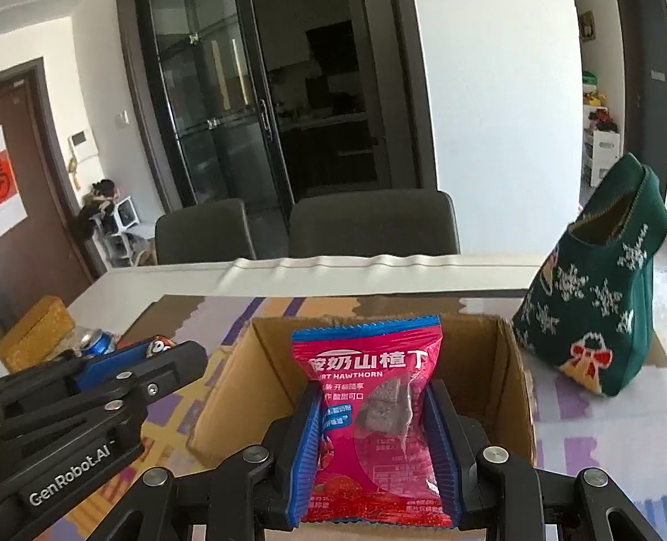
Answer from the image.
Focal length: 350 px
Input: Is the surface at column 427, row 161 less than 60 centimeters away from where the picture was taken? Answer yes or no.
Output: No
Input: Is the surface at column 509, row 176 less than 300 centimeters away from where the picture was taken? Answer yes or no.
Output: Yes
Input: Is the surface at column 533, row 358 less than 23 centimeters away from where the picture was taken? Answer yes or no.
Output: No
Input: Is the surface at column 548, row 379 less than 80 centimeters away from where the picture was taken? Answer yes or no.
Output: Yes
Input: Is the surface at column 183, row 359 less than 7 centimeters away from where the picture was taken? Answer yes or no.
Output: No
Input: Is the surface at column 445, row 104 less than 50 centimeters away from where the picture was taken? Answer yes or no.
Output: No
